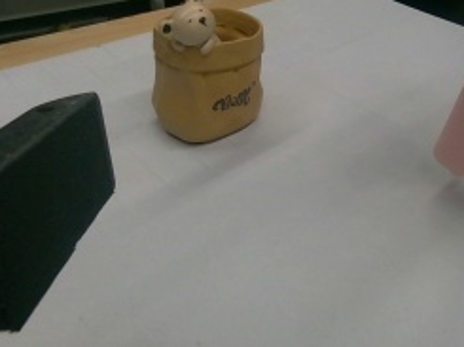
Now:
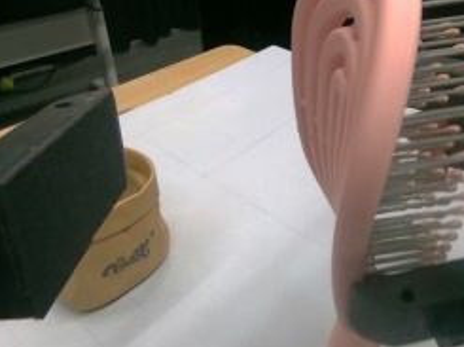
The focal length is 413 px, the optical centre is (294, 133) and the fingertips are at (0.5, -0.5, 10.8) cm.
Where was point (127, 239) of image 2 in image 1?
[236, 79]
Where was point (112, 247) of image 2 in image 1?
[223, 82]
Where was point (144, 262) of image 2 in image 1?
[244, 110]
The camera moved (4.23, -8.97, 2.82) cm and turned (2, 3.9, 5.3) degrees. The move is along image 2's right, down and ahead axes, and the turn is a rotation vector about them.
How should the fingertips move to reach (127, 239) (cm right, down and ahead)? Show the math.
Match in image 1: (236, 79)
Lens distortion: small
With the camera's turn undone = (236, 79) rotated by (-2, -3.9, -5.3) degrees = (203, 100)
Shift in y = 100 - 239 = -139 px
Pixels from centre = 100 - 133 = -33 px
Depth = (focal length × move down - pixels from centre × move ahead) / shift = (413 × (-8.97) - (-33) × 2.82) / (-139) = (-3704.61 - (-93.06)) / (-139) = -3611.55 / (-139) = 26.0 cm
Right of the camera = (x - centre x) × depth / focal length = (127 - 294) × 26.0 / 413 = -10.5 cm
Down from the camera = (y - centre y) × depth / focal length = (239 - 133) × 26.0 / 413 = 6.7 cm
Offset = (right, down, depth) - fingertips = (-10.5, 6.7, 26.0) - (0.5, -0.5, 10.8) = (-11.0, 7.2, 15.2) cm
Between the fingers? no
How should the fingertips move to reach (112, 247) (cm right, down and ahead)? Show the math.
Match in image 1: (223, 82)
Lens distortion: small
With the camera's turn undone = (223, 82) rotated by (-2, -3.9, -5.3) degrees = (190, 104)
Shift in y = 104 - 247 = -143 px
Pixels from centre = 104 - 133 = -29 px
Depth = (focal length × move down - pixels from centre × move ahead) / shift = (413 × (-8.97) - (-29) × 2.82) / (-143) = (-3704.61 - (-81.78)) / (-143) = -3622.83 / (-143) = 25.3 cm
Right of the camera = (x - centre x) × depth / focal length = (112 - 294) × 25.3 / 413 = -11.1 cm
Down from the camera = (y - centre y) × depth / focal length = (247 - 133) × 25.3 / 413 = 7.0 cm
Offset = (right, down, depth) - fingertips = (-11.1, 7.0, 25.3) - (0.5, -0.5, 10.8) = (-11.6, 7.5, 14.5) cm
Between the fingers? no
